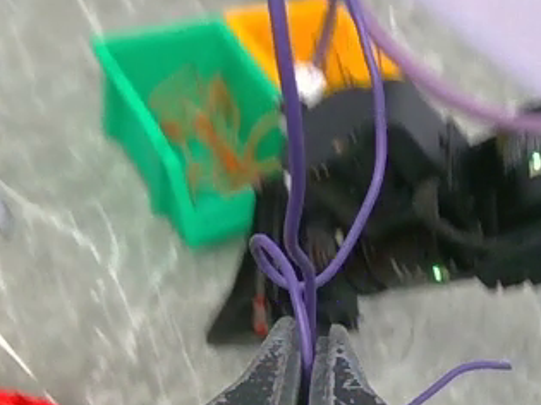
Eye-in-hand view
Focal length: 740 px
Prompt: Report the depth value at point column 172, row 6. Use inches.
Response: 31.3 in

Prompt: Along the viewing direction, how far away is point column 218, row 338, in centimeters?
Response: 50.3 cm

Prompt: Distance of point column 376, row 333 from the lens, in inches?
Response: 22.7 in

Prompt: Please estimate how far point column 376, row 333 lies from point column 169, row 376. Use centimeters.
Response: 16.5 cm

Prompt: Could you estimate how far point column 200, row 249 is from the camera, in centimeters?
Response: 60.1 cm

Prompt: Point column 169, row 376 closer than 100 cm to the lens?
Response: yes

